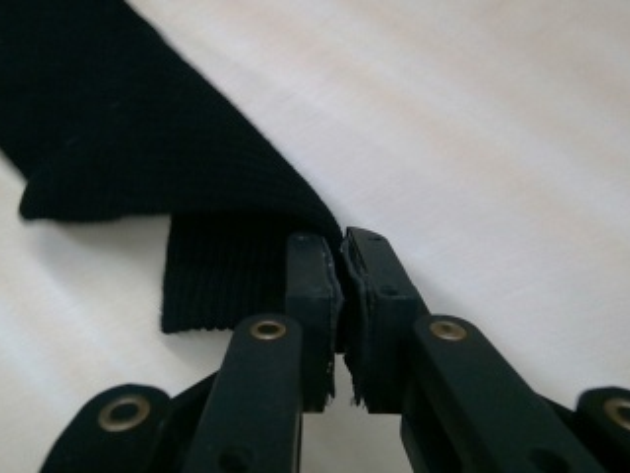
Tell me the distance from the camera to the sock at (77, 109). approximately 158 millimetres
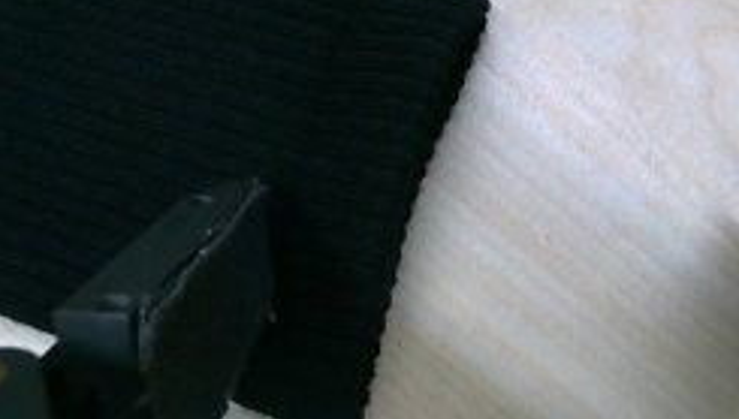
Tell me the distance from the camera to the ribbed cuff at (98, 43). approximately 105 millimetres
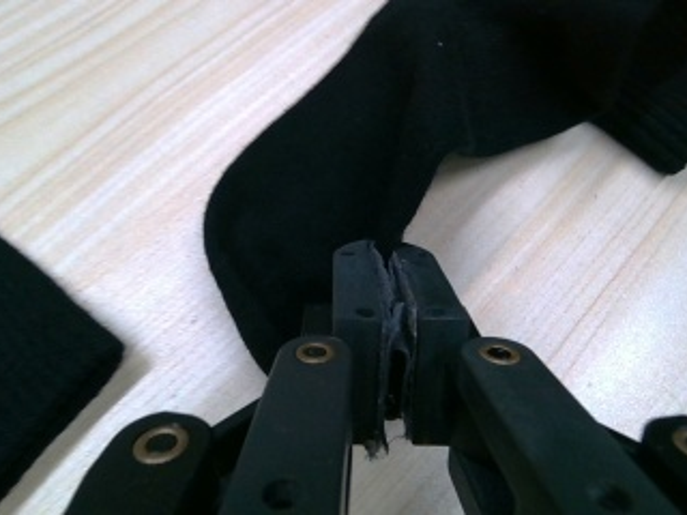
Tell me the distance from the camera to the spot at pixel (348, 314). approximately 79 millimetres
